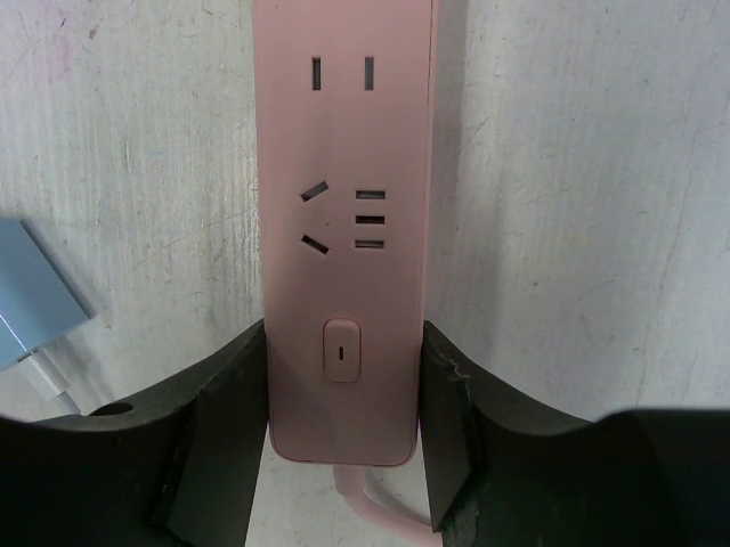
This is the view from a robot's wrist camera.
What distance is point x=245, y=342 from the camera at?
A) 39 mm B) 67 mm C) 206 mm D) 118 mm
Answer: D
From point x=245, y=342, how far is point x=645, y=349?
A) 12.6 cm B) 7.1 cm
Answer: A
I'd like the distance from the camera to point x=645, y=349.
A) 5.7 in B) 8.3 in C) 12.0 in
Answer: A
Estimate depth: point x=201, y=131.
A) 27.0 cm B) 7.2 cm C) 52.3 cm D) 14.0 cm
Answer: D
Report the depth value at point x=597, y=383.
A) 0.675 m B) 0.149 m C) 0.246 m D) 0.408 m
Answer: B
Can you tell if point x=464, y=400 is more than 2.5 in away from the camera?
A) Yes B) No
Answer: A
